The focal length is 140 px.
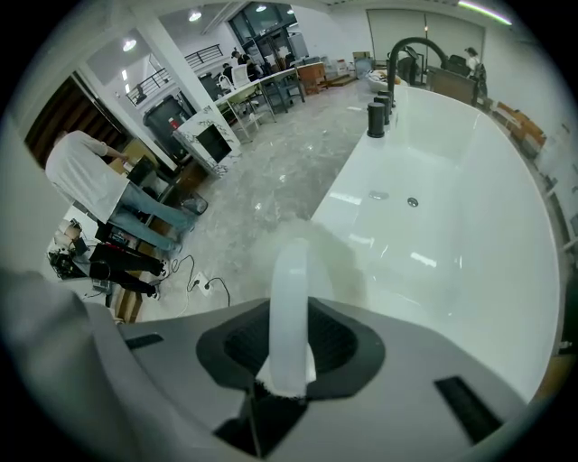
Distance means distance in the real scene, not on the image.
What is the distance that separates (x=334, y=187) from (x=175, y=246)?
65.99 inches

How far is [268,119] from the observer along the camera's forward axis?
2212 millimetres

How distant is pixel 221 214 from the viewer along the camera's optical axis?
124.7cm

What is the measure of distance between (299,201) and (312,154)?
59.3 centimetres

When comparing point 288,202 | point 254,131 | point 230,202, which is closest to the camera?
point 288,202

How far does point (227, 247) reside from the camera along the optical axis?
40.58 inches

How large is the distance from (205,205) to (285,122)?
5.901ft

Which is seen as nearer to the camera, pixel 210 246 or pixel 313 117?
pixel 210 246

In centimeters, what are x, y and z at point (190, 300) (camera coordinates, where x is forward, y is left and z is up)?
(92.1, 84.8, -56.8)

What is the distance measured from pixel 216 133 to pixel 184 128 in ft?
1.246

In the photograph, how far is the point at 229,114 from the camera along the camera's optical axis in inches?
70.54

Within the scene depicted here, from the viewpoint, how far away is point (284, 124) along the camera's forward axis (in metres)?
1.817

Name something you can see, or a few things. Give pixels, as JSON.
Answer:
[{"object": "pale handle", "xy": [292, 297]}, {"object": "black faucet", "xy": [393, 67]}, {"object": "person", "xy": [85, 171]}]

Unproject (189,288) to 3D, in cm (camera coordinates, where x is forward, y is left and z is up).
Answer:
(97.9, 88.9, -48.0)

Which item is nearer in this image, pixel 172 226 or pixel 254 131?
pixel 172 226

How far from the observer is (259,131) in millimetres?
2011

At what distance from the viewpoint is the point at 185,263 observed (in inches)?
44.39

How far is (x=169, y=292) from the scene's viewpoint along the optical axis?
104.3 centimetres
